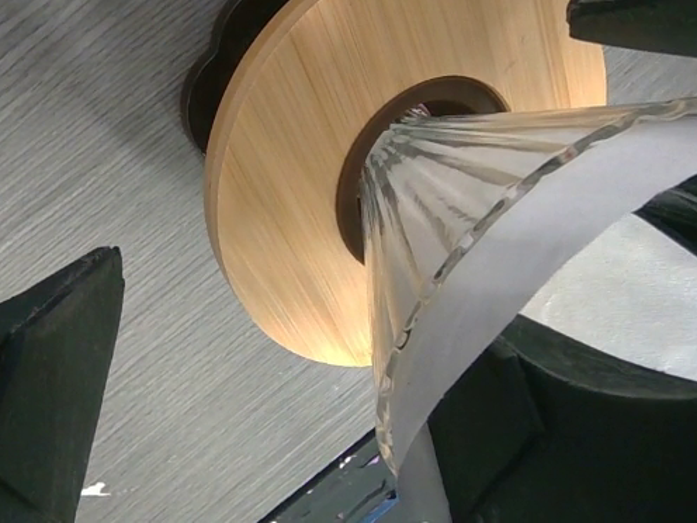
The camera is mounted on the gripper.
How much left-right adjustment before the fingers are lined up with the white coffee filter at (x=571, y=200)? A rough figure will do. Right 4cm.
